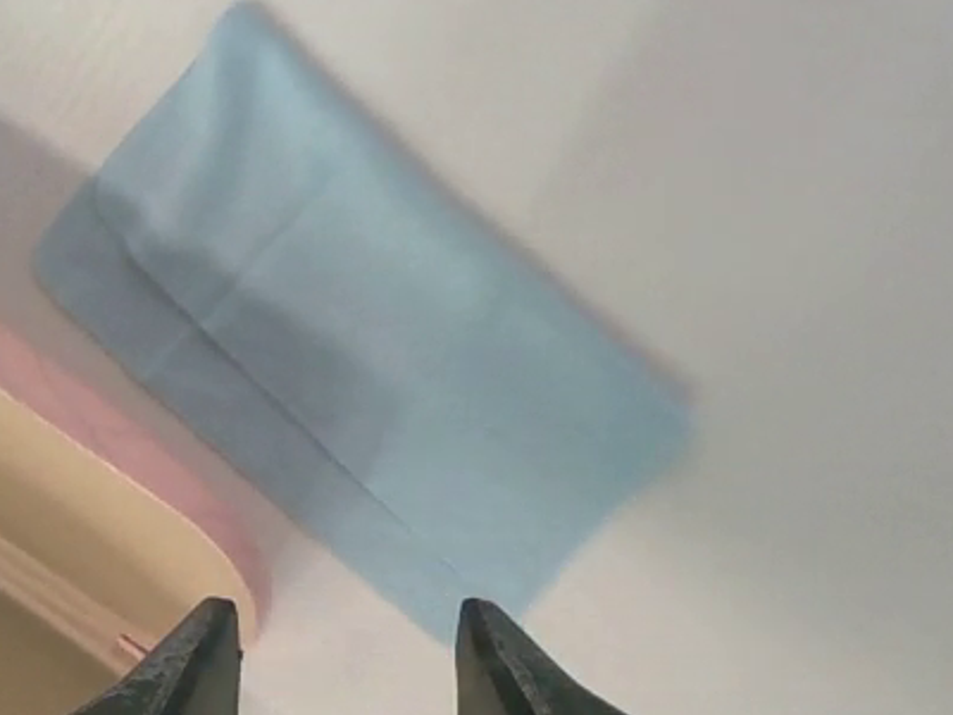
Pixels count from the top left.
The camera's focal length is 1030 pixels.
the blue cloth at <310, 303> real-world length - 13.6 centimetres
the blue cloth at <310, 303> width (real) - 7.7 centimetres
